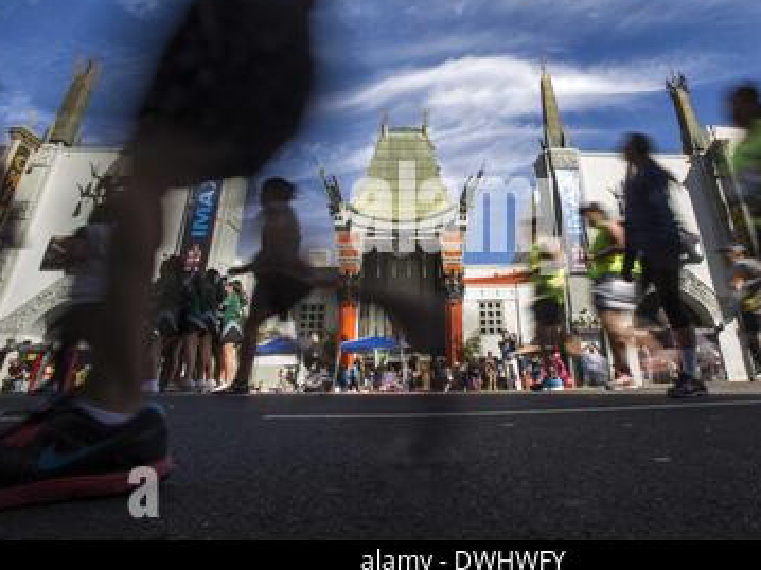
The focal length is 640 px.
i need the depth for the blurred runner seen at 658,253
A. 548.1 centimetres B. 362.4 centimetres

B

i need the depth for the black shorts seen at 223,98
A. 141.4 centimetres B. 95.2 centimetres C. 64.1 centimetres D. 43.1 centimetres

A

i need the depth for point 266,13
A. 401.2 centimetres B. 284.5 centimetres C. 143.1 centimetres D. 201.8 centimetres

C

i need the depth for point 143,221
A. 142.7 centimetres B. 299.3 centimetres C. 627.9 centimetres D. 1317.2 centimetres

A

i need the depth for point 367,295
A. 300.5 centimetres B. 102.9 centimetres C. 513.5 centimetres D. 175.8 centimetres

D

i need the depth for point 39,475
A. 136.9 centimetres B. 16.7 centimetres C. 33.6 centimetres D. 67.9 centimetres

A

